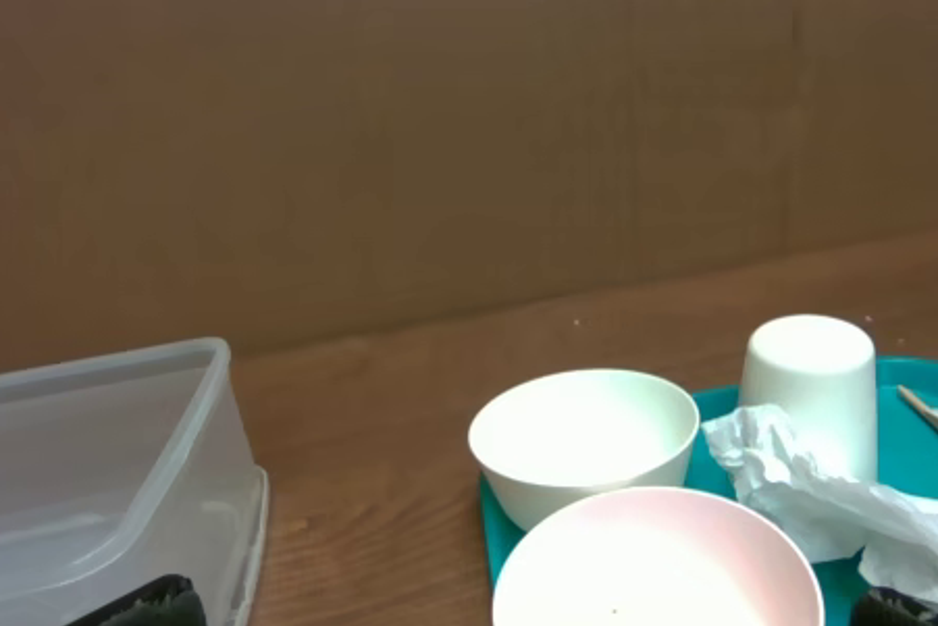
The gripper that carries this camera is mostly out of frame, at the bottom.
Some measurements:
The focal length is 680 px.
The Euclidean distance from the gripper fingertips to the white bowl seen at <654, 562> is 20.1 centimeters.
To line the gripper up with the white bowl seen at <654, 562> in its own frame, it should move 5.3 centimeters to the right and 12.4 centimeters down.
